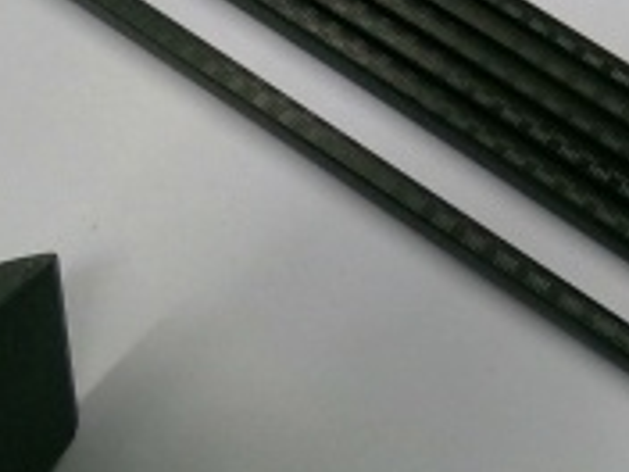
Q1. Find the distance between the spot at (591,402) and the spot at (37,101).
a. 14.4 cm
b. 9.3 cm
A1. b.

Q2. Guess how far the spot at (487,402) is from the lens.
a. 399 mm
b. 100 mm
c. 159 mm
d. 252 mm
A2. b.

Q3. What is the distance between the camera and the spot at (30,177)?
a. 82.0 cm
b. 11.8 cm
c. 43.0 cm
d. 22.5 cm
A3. b.

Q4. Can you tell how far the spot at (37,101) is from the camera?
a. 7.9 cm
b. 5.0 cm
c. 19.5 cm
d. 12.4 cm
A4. d.

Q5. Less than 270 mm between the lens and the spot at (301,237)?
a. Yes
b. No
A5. a.

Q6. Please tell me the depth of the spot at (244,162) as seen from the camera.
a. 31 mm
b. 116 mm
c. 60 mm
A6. b.

